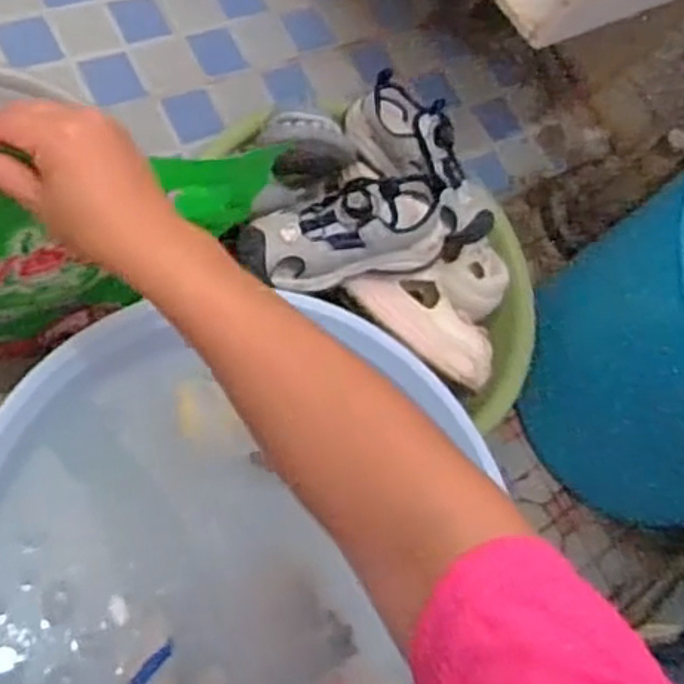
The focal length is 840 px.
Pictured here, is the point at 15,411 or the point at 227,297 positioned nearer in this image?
the point at 227,297

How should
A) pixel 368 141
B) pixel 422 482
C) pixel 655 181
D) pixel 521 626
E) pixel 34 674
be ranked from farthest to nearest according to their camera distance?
1. pixel 655 181
2. pixel 368 141
3. pixel 34 674
4. pixel 422 482
5. pixel 521 626

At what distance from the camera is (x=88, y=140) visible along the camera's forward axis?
1.364 feet

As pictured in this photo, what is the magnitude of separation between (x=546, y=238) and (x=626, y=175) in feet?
0.472

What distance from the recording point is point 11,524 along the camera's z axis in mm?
569

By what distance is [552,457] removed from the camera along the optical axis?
1227mm

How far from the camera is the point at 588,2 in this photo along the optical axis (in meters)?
0.738

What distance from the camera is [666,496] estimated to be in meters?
1.072

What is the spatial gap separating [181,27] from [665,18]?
687 millimetres

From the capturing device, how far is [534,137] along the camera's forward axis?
1.292 m

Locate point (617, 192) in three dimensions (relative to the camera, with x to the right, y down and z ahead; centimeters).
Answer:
(39.2, -21.6, 118.7)

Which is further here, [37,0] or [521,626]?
[37,0]

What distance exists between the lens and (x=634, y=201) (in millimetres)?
1175

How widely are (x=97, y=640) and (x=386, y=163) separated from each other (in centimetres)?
52.4

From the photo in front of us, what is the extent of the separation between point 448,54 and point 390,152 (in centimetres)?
54.2

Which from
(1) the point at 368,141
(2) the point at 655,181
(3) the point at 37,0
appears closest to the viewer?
(1) the point at 368,141

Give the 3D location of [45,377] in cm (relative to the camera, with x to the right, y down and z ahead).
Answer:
(-19.5, 2.2, 54.9)

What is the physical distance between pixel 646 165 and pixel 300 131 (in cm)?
58.9

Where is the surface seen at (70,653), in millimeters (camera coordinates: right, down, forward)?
(-167, 187, 538)

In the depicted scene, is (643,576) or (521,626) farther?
(643,576)

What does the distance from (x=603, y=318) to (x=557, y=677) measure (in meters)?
0.992

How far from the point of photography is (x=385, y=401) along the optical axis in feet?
1.262

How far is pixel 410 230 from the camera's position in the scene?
2.440 ft
